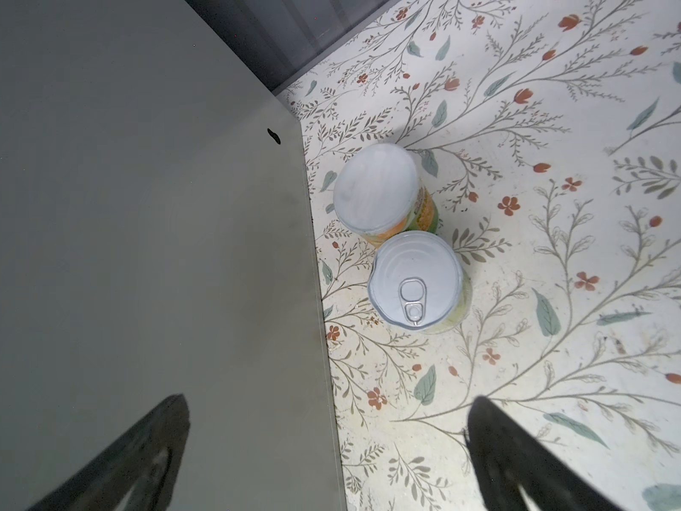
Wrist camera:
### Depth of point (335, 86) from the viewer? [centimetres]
Approximately 41.7 cm

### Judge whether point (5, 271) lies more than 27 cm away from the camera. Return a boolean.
False

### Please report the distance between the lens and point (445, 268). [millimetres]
Approximately 220 mm

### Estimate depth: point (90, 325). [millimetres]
Approximately 137 mm

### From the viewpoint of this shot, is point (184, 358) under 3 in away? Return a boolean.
False

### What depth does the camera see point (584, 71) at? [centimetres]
Approximately 26.1 cm

